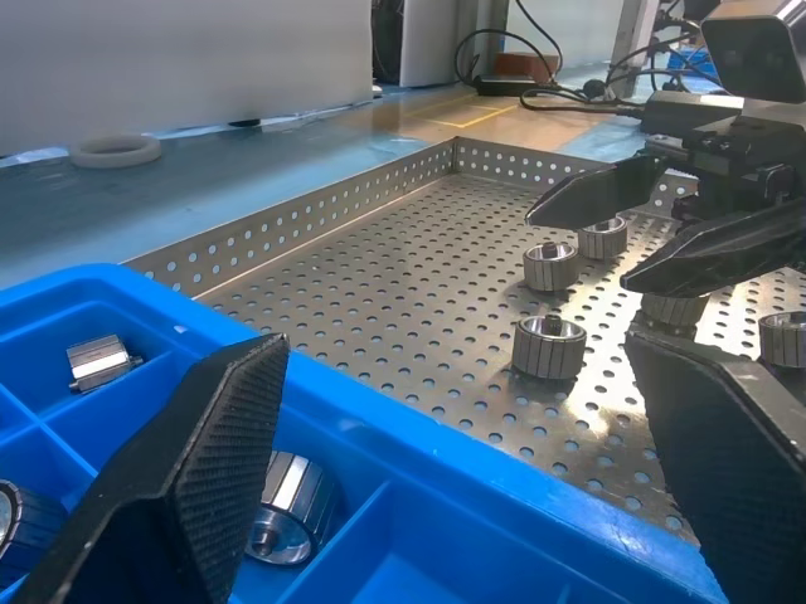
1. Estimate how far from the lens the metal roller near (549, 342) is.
The metal roller near (549, 342) sits 25.0 cm from the camera.
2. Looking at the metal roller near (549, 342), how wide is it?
The span of the metal roller near (549, 342) from edge to edge is 3.6 cm.
